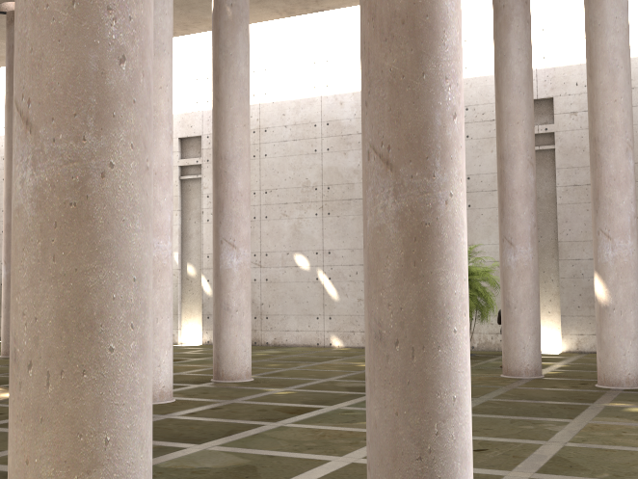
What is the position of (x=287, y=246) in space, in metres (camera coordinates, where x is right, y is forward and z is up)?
(-1.04, 28.42, -0.22)

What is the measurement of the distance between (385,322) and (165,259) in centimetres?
855

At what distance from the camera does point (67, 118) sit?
15.1 feet

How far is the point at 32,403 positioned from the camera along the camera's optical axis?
4549 millimetres

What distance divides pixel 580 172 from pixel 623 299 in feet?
30.9

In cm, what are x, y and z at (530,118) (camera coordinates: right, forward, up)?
(445, 1804, 255)

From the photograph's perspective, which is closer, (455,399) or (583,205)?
(455,399)

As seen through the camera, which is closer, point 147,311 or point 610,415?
point 147,311

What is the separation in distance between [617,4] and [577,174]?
29.5 ft

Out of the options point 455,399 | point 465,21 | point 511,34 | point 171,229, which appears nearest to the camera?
point 455,399

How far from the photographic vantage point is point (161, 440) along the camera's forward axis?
1051 centimetres

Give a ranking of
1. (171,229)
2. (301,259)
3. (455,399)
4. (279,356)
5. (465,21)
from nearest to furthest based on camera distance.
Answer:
(455,399) < (171,229) < (279,356) < (465,21) < (301,259)

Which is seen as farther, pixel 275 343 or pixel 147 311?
pixel 275 343

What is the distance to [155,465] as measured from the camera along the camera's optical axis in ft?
29.7

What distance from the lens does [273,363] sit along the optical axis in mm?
21618

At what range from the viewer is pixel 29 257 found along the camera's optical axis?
4.61 m

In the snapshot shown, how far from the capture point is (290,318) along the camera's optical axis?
28.2m

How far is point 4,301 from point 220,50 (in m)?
11.6

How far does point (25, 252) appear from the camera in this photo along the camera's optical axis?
4632mm

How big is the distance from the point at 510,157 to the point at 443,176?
12.1m

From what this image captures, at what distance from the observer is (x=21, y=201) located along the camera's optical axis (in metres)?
4.67

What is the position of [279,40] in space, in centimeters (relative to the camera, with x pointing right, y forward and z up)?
(-136, 2894, 675)

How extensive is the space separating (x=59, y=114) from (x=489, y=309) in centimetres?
2193
